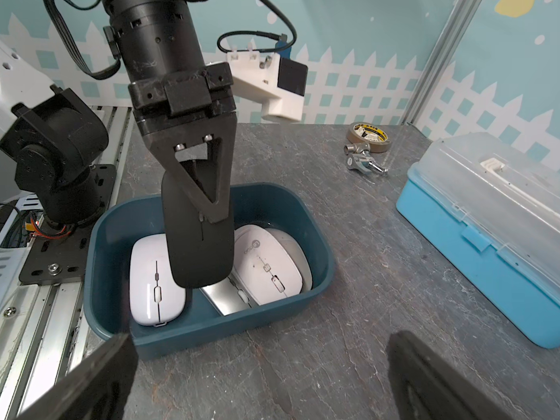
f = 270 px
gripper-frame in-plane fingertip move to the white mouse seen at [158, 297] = 0.109 metres to the left and 0.119 metres down
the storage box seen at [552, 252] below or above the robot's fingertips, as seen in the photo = above
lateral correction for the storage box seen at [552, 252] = right
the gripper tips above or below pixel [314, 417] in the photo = above
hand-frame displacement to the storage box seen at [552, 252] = 0.320 metres to the right, 0.091 metres down and 0.184 metres forward
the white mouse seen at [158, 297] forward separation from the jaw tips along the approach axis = 0.146 metres
